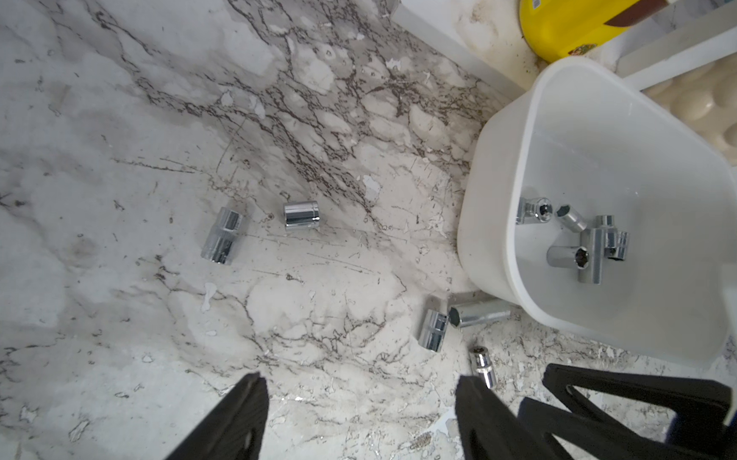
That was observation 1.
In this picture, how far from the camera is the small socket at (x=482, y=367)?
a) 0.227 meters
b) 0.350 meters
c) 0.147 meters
a)
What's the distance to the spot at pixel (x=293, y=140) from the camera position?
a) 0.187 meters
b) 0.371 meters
a)
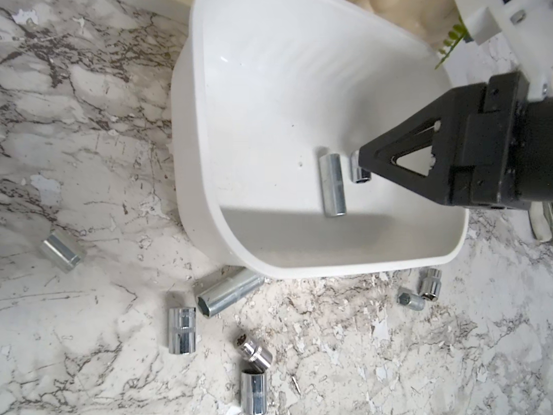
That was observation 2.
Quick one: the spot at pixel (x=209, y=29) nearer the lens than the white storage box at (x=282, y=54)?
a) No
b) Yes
b)
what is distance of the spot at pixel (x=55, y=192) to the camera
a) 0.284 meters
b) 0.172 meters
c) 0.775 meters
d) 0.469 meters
b)
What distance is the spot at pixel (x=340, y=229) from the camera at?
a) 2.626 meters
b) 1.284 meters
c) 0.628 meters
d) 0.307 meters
d)
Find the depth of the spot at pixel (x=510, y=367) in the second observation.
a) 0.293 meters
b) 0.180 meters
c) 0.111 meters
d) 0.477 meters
d)
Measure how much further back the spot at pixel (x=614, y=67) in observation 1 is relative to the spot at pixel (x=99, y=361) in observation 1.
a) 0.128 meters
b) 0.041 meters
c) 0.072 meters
a)
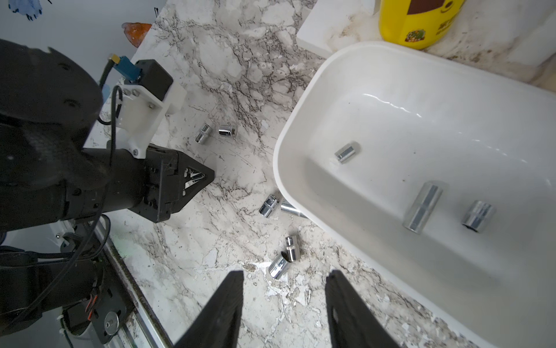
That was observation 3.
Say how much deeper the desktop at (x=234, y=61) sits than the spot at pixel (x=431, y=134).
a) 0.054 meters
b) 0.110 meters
b)
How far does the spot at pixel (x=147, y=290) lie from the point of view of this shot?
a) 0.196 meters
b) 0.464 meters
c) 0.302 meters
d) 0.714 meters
c)
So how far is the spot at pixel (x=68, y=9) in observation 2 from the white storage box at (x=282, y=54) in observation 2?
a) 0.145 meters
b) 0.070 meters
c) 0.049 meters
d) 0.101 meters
a)
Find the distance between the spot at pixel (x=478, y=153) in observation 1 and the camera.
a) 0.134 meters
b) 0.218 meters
b)
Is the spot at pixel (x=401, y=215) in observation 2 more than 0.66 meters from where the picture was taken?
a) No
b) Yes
a)
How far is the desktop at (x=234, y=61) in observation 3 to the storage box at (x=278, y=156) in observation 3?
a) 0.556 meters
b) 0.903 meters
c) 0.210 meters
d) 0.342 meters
c)
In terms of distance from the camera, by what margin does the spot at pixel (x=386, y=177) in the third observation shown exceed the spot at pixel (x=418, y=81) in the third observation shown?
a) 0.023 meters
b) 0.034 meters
b)
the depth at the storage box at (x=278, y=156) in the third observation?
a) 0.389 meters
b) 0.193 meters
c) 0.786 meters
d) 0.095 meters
b)
